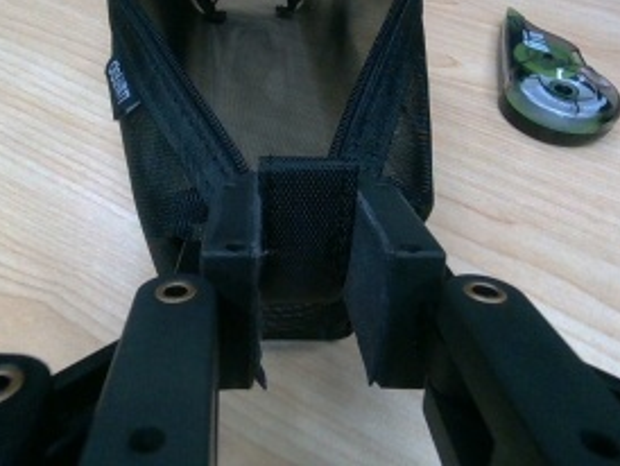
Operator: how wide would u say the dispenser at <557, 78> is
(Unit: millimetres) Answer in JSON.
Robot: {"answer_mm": 57}
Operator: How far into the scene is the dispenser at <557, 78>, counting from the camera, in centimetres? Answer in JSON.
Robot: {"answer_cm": 22.7}
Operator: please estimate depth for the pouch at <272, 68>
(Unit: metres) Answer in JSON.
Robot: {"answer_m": 0.240}
